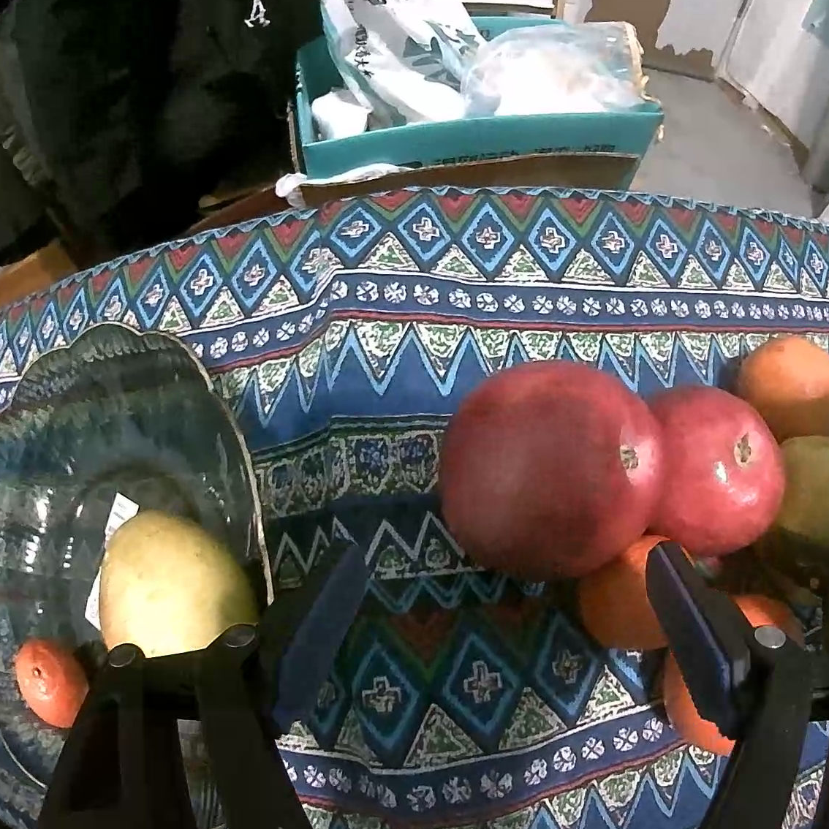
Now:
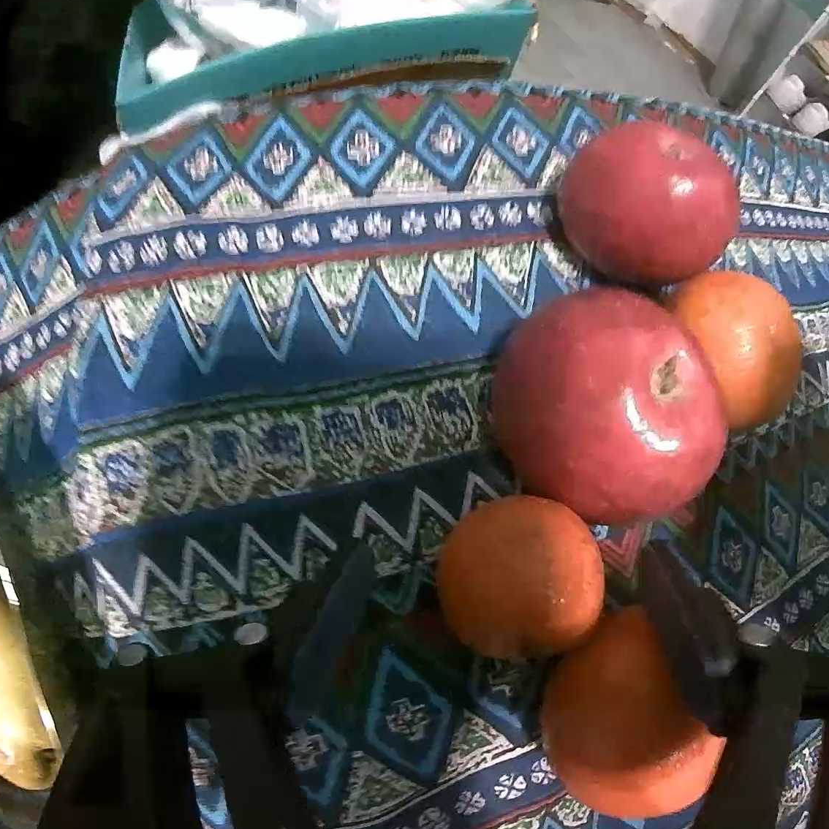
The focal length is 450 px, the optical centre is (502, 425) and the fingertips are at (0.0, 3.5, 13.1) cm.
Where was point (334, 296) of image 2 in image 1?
[538, 355]
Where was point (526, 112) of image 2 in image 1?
[670, 222]
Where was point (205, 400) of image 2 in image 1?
[445, 415]
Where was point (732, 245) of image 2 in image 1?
[818, 339]
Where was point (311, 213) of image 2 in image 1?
[517, 287]
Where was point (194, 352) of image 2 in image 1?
[435, 378]
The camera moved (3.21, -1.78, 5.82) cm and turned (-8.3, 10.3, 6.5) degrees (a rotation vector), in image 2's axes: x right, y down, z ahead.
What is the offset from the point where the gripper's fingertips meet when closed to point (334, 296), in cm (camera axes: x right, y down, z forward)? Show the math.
Same point in image 1: (538, 355)
Lens distortion: too large to triangulate
Estimated depth ≈ 14.2 cm
Right of the camera ≈ -5.8 cm
Down from the camera ≈ -4.4 cm
From the fingertips = (right, down, depth) − fingertips = (-5.8, -4.4, 14.2) − (0.0, 3.5, 13.1) = (-5.8, -7.9, 1.1) cm
Between the fingers? no
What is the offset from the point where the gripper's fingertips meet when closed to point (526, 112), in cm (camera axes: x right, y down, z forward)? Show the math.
Same point in image 1: (670, 222)
Lens distortion: too large to triangulate
Estimated depth ≈ 17.9 cm
Right of the camera ≈ 1.2 cm
Down from the camera ≈ -15.2 cm
From the fingertips = (right, down, depth) − fingertips = (1.2, -15.2, 17.9) − (0.0, 3.5, 13.1) = (1.2, -18.7, 4.8) cm
Between the fingers? no
